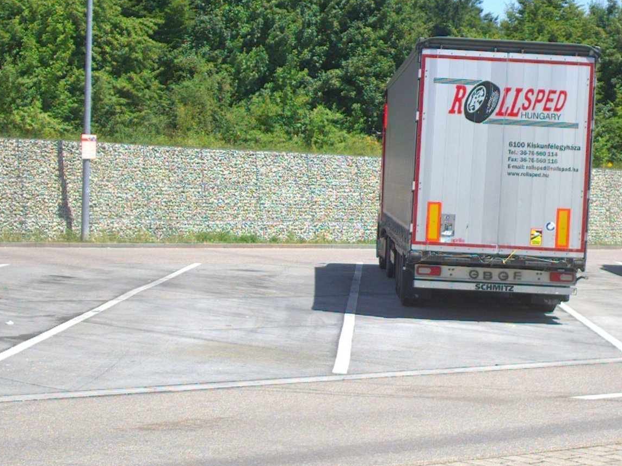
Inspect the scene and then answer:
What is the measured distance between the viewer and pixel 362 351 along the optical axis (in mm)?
21437

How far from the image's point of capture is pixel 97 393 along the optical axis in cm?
1666

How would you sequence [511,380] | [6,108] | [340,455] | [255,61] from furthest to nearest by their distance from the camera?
[255,61], [6,108], [511,380], [340,455]

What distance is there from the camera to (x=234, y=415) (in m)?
14.6

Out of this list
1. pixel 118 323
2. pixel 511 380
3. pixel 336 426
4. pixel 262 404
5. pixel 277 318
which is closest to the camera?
pixel 336 426

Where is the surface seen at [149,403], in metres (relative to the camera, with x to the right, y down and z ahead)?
(-1.35, 1.42, 15.62)

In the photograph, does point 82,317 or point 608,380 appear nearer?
point 608,380

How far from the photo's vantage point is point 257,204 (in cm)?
5277

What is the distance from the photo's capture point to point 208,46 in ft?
184

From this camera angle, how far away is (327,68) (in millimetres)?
60166

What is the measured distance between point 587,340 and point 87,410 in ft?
34.9

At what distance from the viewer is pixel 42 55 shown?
2009 inches

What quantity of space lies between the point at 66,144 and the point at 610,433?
1432 inches

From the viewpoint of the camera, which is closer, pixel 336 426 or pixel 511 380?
pixel 336 426

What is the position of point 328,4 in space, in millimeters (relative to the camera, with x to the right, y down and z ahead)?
(558, -7217, 59448)

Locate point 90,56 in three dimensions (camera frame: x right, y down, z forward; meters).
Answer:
(-6.13, -4.89, 52.31)

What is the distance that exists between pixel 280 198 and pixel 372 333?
29.6m

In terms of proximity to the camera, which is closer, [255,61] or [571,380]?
[571,380]

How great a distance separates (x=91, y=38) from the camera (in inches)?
2028

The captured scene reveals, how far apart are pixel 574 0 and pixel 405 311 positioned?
4374cm

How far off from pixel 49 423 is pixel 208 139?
129ft

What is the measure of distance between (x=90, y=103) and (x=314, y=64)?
967 centimetres

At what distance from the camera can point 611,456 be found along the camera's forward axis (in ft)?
36.3
